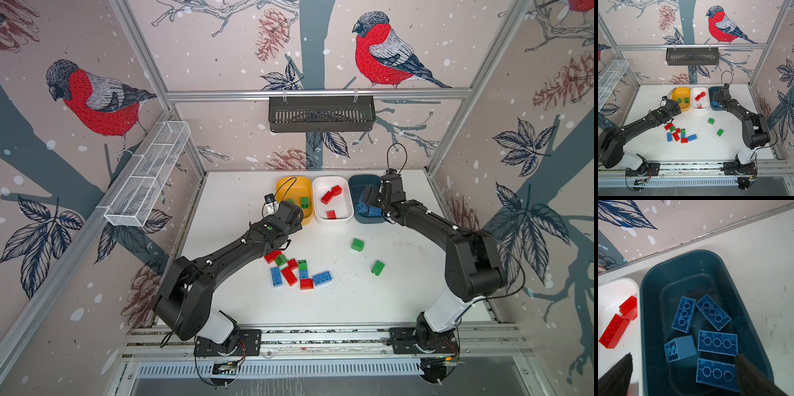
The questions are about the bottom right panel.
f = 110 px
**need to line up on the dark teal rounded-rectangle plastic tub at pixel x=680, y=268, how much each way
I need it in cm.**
left 0; up 3

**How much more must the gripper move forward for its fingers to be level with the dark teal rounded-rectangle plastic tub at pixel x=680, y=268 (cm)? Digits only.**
18

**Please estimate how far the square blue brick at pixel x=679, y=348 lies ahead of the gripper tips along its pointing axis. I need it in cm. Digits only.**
7

